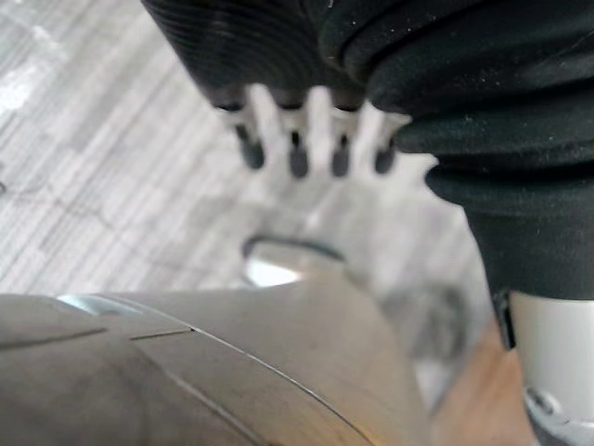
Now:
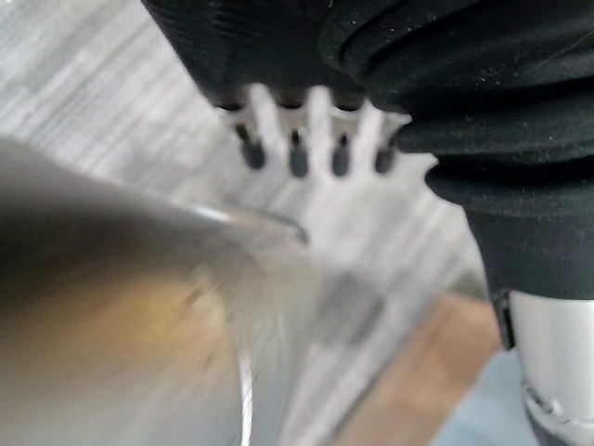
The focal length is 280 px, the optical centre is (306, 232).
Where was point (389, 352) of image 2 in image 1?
[449, 378]
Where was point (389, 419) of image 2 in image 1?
out of view
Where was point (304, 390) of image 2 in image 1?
hidden
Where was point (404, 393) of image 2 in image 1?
[471, 426]
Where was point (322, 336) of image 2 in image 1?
hidden
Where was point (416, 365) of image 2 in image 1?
[482, 393]
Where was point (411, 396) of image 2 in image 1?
[480, 430]
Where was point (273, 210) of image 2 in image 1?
[306, 235]
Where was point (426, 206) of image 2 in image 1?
hidden
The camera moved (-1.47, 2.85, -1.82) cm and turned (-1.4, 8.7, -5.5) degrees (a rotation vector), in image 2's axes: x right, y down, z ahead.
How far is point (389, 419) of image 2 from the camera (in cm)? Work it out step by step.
In image 1: out of view, so can't triangulate
Depth by eye: about 49.8 cm
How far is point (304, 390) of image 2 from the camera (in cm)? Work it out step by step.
In image 1: hidden, so can't triangulate
Depth by eye: about 52.8 cm
